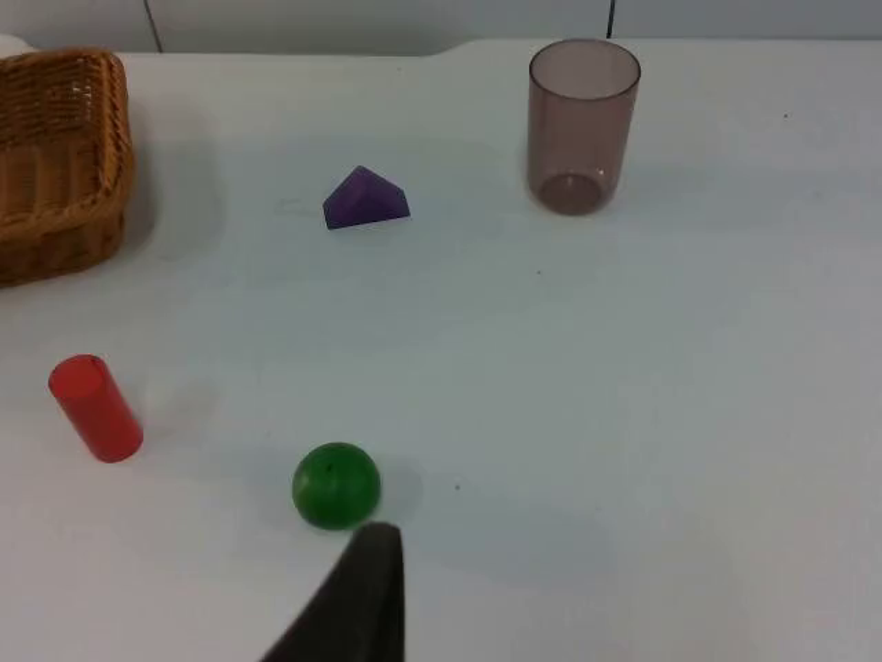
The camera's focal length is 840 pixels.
What would you say the width of the green ball is? A rough figure will do. 44 mm
Does the translucent brown cup fit in 100 mm of space side to side? True or false? True
I'd like the real length of the translucent brown cup, please. A rough figure will do. 112 mm
In three-dimensional space, how far apart are the purple block located at x=365, y=199 and the green ball located at x=335, y=484? A rough figure will do. 234 mm
I'd like to know the width of the purple block. A rough figure will do. 54 mm
